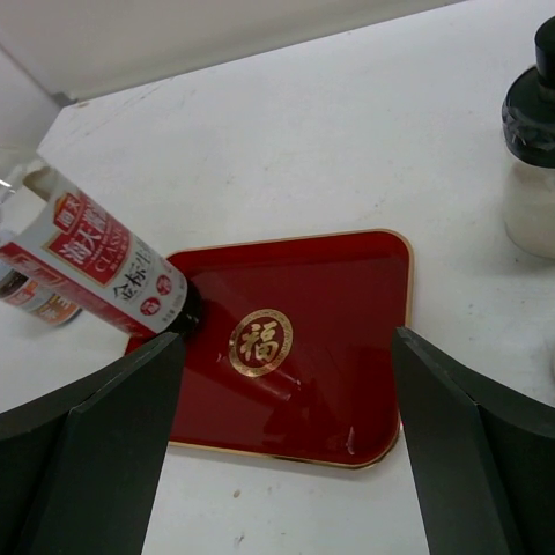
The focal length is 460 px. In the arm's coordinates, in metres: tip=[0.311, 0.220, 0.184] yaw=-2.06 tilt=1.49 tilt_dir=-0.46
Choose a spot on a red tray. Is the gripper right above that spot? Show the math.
Red tray: pixel (311, 393)
Where the gripper would land: (406, 454)
Error right in the picture ≈ -0.058 m
Error up in the picture ≈ 0.046 m
Picture right, in the arm's axes = (cos(yaw), sin(yaw)) = (cos(-2.06), sin(-2.06)) = (-0.470, -0.883)
Picture up, in the arm's axes = (-sin(yaw), cos(yaw)) = (0.883, -0.470)
Move = error right × picture right + error up × picture up = -0.058 × (-0.470, -0.883) + 0.046 × (0.883, -0.470) = (0.068, 0.030) m
New position = tip + move = (0.311, 0.220) + (0.068, 0.030) = (0.379, 0.250) m
Length of the move = √(0.068² + 0.030²) = 0.074 m
Lined up (within 0.02 m)? 0.074 ≥ 0.02, so no
